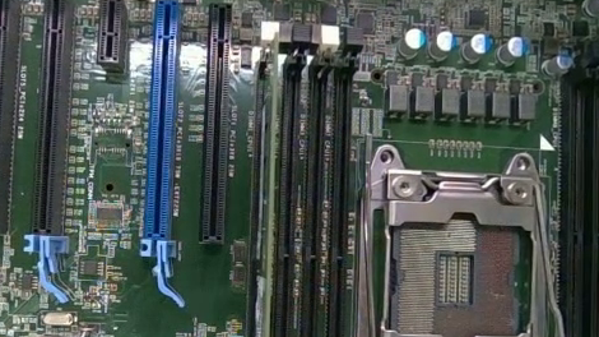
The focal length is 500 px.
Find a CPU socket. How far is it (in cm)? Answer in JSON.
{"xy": [458, 310], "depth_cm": 19.6}
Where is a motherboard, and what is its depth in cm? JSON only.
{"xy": [180, 179], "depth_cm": 19.5}
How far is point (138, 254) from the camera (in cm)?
19.3
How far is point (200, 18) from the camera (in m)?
0.198
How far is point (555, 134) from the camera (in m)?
0.205
